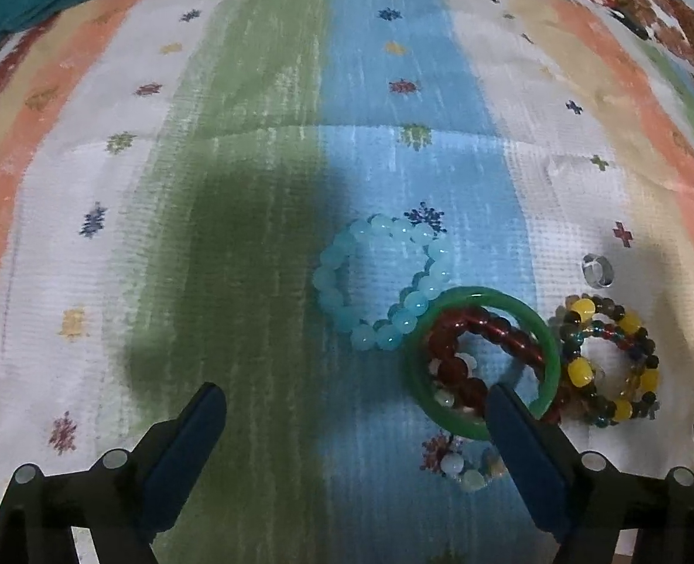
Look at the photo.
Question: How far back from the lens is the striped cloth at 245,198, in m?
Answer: 0.182

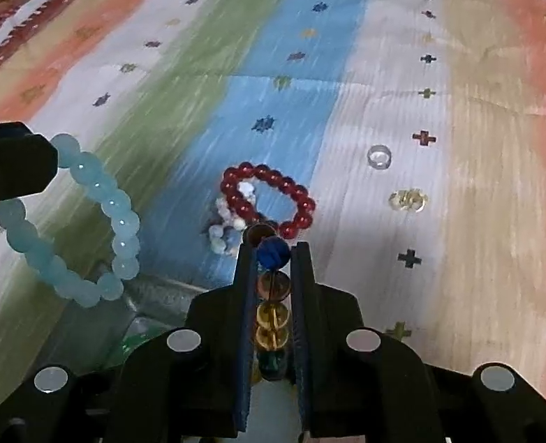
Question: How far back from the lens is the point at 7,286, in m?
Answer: 0.292

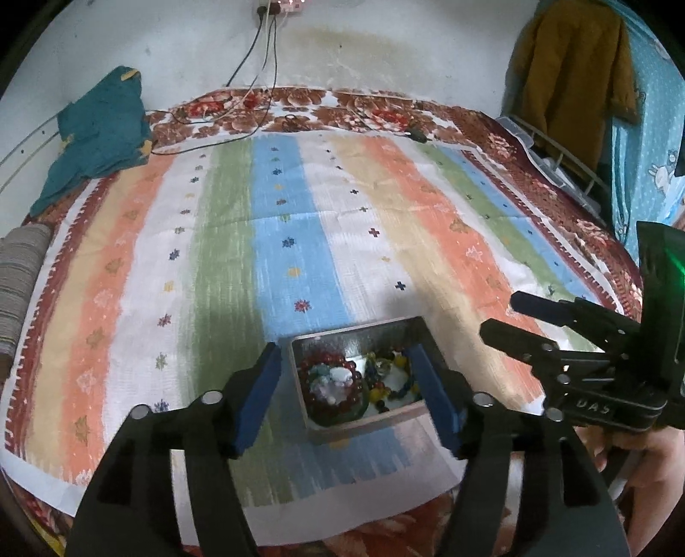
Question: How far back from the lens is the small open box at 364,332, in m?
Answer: 0.264

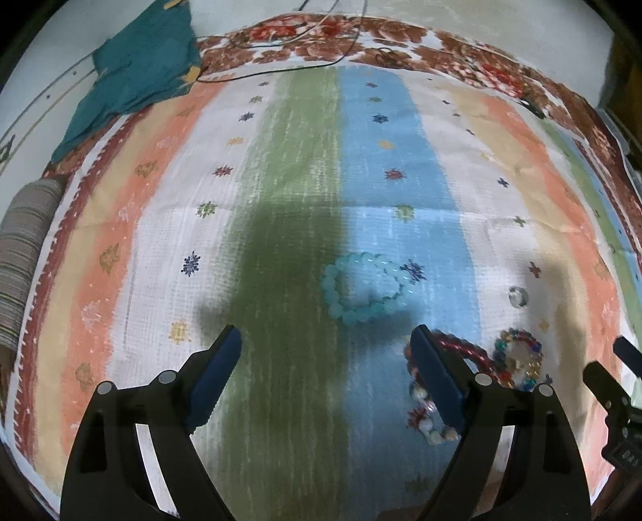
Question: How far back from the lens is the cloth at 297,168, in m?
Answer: 0.245

